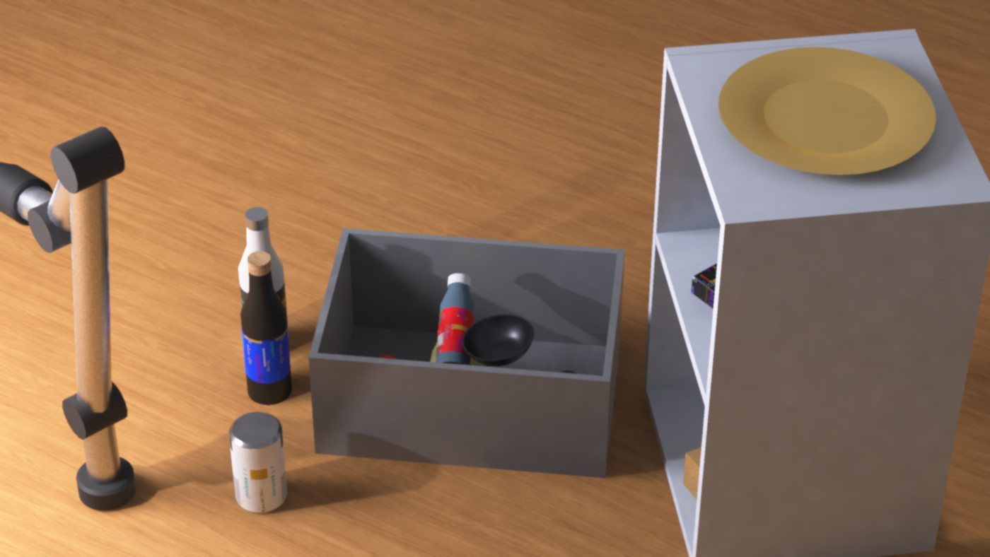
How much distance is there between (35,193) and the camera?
8.800 ft

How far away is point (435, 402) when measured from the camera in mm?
2893

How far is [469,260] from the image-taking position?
120.59 inches

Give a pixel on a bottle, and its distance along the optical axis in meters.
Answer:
(455, 321), 2.955 meters

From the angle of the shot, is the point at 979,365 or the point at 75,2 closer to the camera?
the point at 979,365

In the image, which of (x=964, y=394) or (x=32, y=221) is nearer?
(x=32, y=221)

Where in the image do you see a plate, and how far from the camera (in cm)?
[827,110], 260.8 cm

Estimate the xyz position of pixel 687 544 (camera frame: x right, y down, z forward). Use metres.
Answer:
(0.241, 0.332, 2.845)

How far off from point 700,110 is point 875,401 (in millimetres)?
399

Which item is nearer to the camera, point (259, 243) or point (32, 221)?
point (32, 221)

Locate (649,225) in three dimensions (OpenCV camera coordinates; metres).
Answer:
(0.227, -0.078, 3.341)

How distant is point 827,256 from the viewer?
250.7 cm

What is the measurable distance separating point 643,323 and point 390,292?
1.170ft

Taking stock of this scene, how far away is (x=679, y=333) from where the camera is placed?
2.990 metres

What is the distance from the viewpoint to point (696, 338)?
8.932 ft

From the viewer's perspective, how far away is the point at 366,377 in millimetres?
2878

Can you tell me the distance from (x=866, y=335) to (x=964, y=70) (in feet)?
3.840

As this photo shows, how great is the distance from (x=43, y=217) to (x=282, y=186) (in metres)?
0.815

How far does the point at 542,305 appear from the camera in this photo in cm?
310.0
